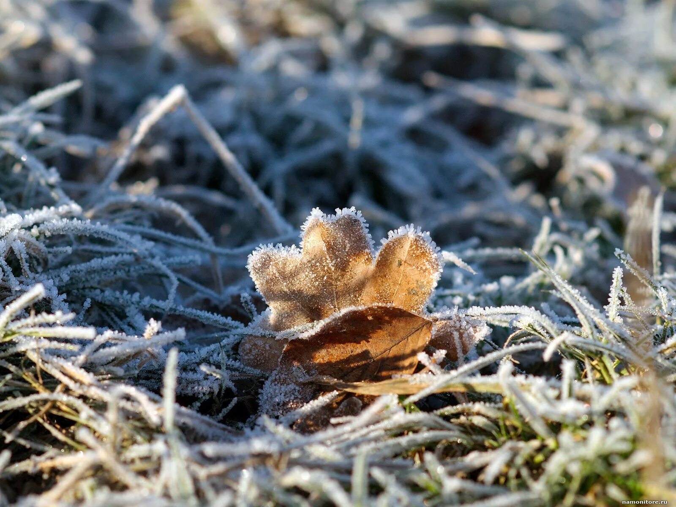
Could you estimate how far the golden brown leaf at (361, 344) is from the camera in meters?

~0.279 meters

